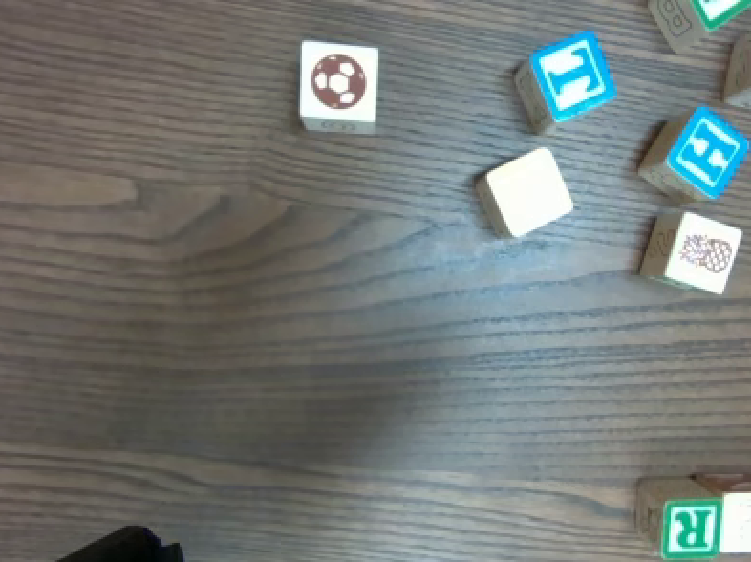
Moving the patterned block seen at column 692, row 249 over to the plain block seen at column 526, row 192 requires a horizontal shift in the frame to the left.
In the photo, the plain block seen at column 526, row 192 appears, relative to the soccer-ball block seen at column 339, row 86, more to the right.
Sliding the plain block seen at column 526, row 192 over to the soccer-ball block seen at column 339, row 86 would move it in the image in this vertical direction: up.
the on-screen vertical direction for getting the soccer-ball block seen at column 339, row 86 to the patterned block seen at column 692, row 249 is down
